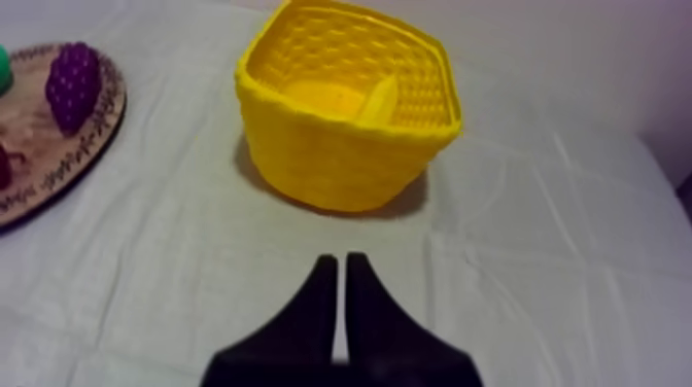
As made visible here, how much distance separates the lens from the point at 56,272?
23.4cm

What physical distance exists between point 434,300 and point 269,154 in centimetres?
17.4

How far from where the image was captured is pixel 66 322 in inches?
8.42

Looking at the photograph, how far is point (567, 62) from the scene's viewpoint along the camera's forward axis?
61.9cm

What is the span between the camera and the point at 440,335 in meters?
0.288

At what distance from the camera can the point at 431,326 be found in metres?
0.292

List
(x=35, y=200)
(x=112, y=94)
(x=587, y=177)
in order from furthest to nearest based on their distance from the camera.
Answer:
(x=587, y=177)
(x=112, y=94)
(x=35, y=200)

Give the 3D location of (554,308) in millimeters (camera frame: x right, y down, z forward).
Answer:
(186, 107, 334)

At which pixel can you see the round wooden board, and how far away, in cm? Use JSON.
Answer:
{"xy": [31, 154], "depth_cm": 29.0}

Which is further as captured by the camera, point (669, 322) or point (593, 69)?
point (593, 69)

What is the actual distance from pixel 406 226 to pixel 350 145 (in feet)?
0.363

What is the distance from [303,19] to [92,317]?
346 millimetres

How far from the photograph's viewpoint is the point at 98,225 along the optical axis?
27.0 centimetres

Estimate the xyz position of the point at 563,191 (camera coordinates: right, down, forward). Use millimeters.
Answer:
(263, -4, 464)

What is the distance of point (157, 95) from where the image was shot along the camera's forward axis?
1.266 feet

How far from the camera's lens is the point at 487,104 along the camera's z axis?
55.8 centimetres

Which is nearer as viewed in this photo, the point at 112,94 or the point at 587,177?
the point at 112,94

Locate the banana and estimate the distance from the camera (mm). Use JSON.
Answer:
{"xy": [381, 98], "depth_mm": 462}

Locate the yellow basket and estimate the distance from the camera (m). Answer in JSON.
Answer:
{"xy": [330, 159], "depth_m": 0.290}

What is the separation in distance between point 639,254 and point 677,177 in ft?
1.815
